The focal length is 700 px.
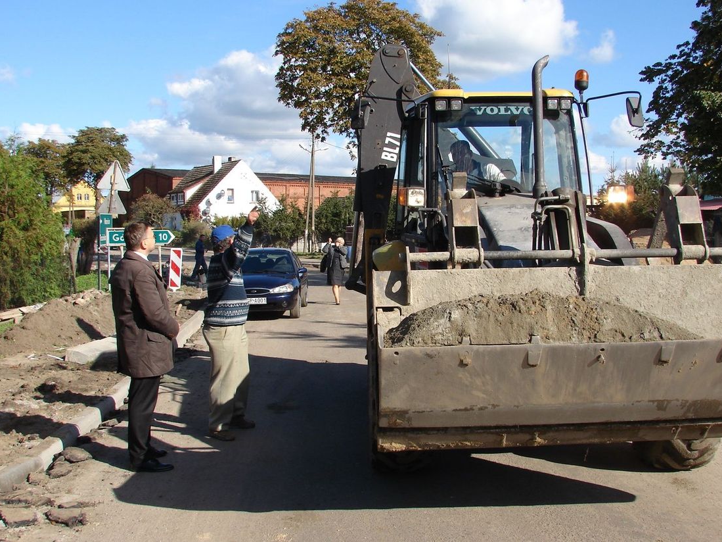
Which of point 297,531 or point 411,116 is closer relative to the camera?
point 297,531

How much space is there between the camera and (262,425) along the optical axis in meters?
7.06

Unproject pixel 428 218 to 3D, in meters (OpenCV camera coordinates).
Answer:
(0.62, -0.48, 6.43)

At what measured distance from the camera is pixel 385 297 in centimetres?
458

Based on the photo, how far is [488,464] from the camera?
18.7 feet

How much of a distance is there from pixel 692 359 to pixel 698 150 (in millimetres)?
11958

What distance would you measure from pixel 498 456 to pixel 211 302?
9.86 ft

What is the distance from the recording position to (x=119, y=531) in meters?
4.50

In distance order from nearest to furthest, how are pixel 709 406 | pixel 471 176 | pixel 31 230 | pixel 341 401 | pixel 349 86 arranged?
pixel 709 406 < pixel 471 176 < pixel 341 401 < pixel 31 230 < pixel 349 86

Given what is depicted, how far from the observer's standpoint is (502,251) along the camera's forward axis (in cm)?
490

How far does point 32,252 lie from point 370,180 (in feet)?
28.9

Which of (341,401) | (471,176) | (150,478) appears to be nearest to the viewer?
(150,478)

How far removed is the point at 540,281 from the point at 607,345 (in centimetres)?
76

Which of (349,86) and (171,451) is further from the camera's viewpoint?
(349,86)

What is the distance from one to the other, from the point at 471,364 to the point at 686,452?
235 centimetres

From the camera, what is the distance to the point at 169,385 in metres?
8.89

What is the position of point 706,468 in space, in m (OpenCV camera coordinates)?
(2.71, 1.55, 5.51)

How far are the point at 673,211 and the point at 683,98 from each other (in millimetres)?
12109

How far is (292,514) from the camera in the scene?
4.76 meters

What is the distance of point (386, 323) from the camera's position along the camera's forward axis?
4484mm

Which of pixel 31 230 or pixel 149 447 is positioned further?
pixel 31 230

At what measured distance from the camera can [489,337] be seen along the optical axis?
4.12 metres

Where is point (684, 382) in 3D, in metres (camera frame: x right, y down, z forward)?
(1.88, 0.64, 4.07)
